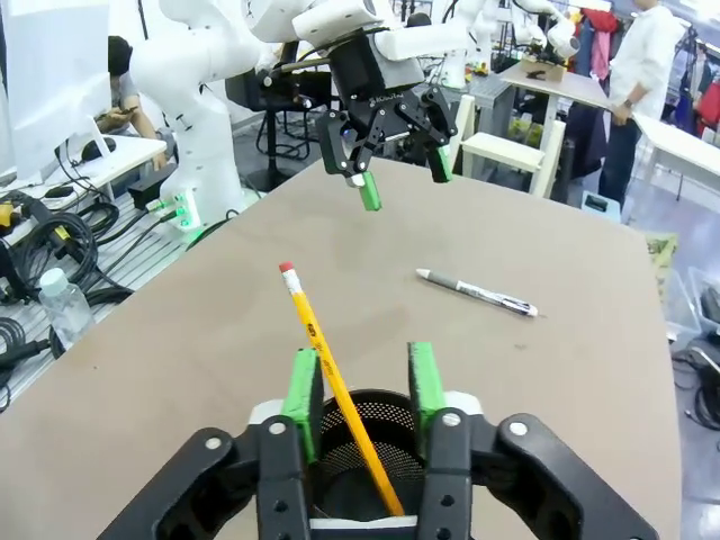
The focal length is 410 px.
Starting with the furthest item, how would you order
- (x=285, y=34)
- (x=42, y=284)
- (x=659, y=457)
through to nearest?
(x=42, y=284) → (x=285, y=34) → (x=659, y=457)

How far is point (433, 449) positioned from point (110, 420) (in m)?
0.32

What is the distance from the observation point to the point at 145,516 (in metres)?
0.06

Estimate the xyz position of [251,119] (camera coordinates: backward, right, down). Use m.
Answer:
(-3.494, -1.015, -1.476)

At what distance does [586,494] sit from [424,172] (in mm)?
674

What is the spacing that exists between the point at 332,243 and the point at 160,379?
0.27 m

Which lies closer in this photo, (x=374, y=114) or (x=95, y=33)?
(x=374, y=114)

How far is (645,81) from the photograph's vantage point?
149.2cm

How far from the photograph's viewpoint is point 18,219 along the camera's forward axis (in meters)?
0.68

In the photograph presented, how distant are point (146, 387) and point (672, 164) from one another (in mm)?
1707

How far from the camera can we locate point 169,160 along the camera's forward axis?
104.6 cm

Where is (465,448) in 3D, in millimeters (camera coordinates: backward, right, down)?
(-83, 23, 37)

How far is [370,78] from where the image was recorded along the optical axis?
333 mm

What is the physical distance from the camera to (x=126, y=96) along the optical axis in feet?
5.16

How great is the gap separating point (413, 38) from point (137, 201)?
778 mm

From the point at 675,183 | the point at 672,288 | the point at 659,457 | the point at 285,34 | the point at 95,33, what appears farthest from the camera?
the point at 675,183

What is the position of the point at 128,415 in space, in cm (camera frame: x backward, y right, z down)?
(-29.5, -19.8, 11.6)

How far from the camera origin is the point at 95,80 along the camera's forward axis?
92.3cm

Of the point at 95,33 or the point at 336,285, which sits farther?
the point at 95,33

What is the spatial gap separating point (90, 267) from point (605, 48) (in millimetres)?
4125

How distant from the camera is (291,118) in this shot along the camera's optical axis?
3255 millimetres

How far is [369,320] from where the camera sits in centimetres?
40.1

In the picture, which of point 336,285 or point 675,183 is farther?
point 675,183
